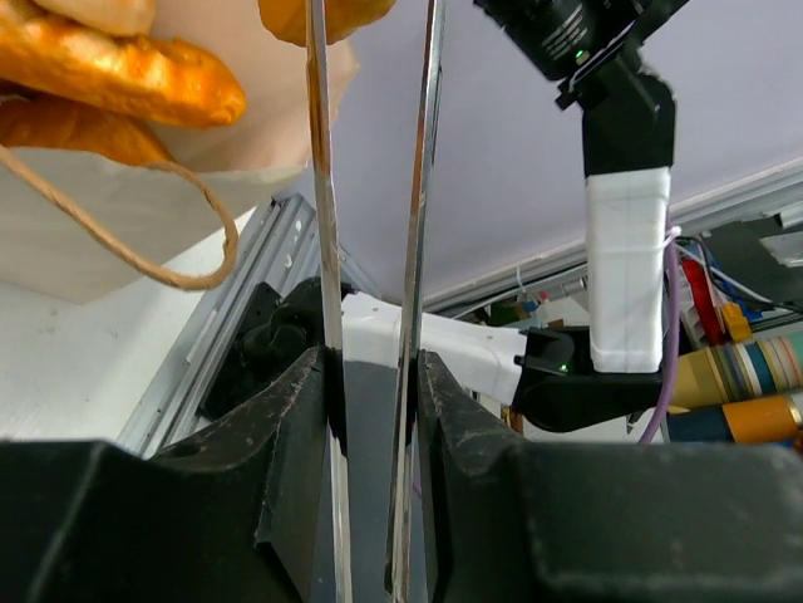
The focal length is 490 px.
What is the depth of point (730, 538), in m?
0.030
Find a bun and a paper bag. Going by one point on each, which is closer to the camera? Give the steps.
Bun: pixel (173, 82), depth ~ 28.5 cm
Paper bag: pixel (252, 157), depth ~ 32.7 cm
Comparison: 28.5 < 32.7
Closer: bun
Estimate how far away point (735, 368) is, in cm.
232.5
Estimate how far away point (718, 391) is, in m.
2.328
